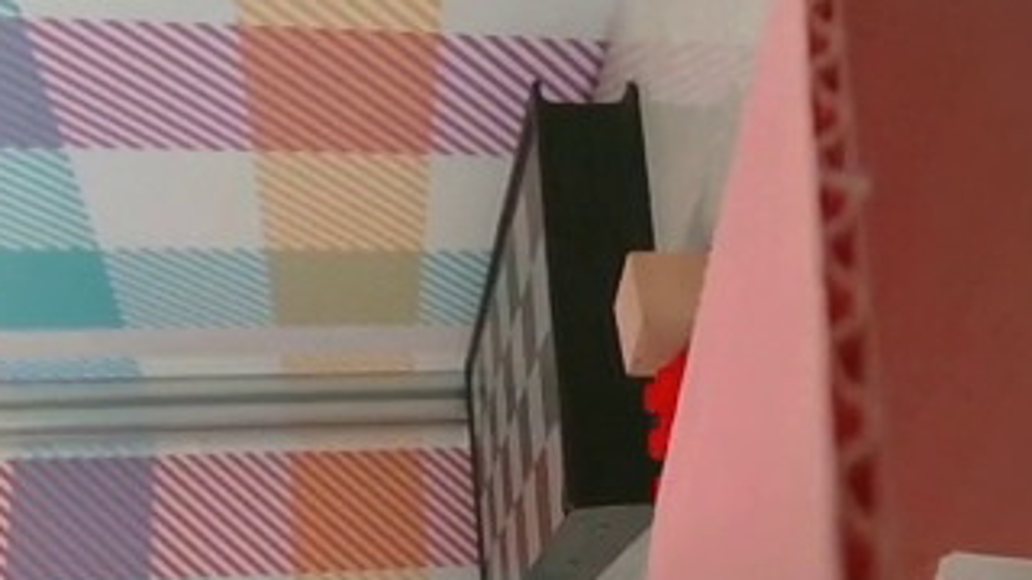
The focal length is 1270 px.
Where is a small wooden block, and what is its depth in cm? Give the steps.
Position in the image: (665, 281)
Edges: (642, 376), (666, 253)
Span in the image = √((666 - 642)² + (376 - 253)²) = 125 px
Real span ≈ 4.1 cm
Depth = focal length · real span / span in the image = 1270 · 4.1 / 125 = 41.7 cm
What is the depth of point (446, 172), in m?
0.656
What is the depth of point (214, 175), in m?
0.636
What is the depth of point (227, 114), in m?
0.596
